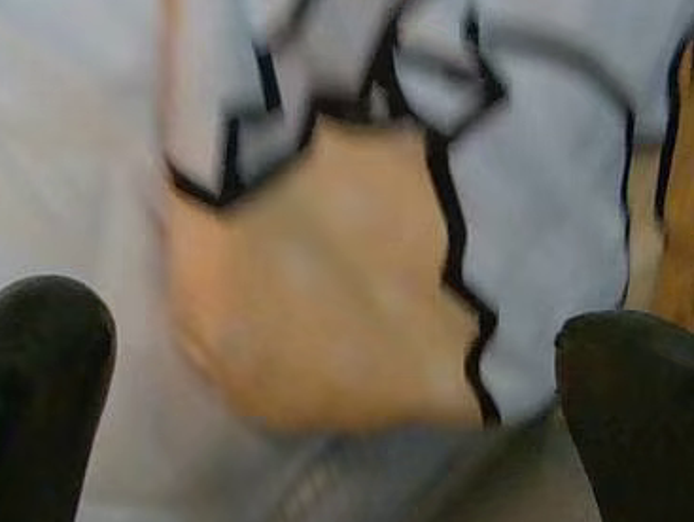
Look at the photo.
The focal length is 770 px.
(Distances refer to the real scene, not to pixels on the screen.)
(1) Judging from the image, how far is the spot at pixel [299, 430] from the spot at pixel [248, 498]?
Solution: Approx. 1.0 inches.
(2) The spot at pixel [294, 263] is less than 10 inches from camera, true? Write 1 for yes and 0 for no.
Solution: 1
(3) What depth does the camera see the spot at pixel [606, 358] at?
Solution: Approx. 3.8 inches.
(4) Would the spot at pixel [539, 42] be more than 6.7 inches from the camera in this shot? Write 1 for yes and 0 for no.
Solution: 1
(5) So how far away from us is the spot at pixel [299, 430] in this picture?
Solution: Approx. 7.8 inches.
